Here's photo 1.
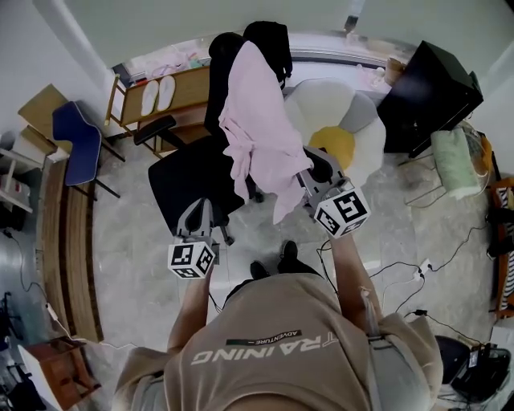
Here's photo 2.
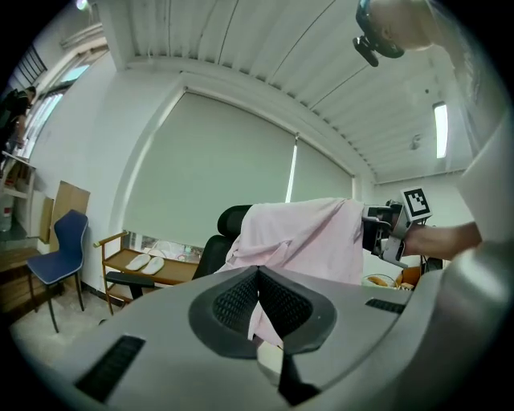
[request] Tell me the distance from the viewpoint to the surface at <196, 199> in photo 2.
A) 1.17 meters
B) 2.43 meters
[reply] A
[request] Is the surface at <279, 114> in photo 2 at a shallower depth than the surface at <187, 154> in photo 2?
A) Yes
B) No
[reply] B
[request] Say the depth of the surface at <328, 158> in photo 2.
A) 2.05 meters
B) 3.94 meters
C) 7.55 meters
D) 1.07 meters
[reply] A
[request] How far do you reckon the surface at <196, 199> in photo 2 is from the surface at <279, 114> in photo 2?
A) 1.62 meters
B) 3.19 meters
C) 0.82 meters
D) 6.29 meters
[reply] A
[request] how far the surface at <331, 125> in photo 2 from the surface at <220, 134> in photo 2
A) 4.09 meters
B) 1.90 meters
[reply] B
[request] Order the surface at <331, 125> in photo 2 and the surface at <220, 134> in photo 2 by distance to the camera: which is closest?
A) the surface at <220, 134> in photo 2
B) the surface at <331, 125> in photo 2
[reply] A
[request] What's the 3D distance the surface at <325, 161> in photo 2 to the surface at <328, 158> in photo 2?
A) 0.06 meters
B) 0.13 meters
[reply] B
